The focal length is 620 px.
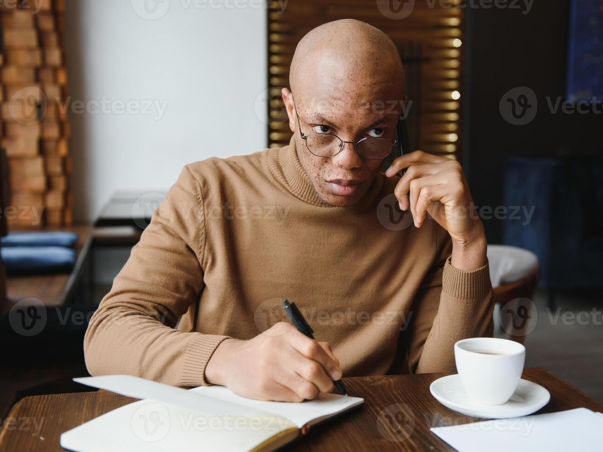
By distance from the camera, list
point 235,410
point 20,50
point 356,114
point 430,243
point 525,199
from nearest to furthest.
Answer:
point 235,410, point 356,114, point 430,243, point 20,50, point 525,199

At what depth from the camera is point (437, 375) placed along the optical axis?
36.1 inches

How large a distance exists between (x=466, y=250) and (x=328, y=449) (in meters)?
0.53

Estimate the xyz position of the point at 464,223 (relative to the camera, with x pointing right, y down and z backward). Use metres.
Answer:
(0.28, 0.00, -1.07)

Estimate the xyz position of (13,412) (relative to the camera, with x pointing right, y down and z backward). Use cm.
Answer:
(-36, 23, -77)

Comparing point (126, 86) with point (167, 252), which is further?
point (126, 86)

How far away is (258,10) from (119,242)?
191 cm

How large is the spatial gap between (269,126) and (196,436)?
384cm

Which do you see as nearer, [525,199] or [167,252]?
[167,252]

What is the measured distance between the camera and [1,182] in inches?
74.5

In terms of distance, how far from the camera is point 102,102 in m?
4.00

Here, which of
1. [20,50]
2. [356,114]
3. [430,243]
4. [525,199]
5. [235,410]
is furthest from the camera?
[525,199]

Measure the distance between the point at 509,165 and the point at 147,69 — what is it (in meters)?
2.67

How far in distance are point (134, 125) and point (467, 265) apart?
3.34 meters

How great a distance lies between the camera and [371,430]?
728mm

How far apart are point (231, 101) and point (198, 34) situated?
471 millimetres

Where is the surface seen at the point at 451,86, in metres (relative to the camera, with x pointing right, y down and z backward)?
(1.14, -1.06, -4.74)

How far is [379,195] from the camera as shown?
1272 millimetres

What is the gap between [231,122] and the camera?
4155mm

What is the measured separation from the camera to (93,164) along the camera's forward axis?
13.3 ft

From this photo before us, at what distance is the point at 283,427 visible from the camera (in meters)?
0.69

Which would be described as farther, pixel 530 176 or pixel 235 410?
pixel 530 176

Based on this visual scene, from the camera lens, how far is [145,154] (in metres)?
4.08
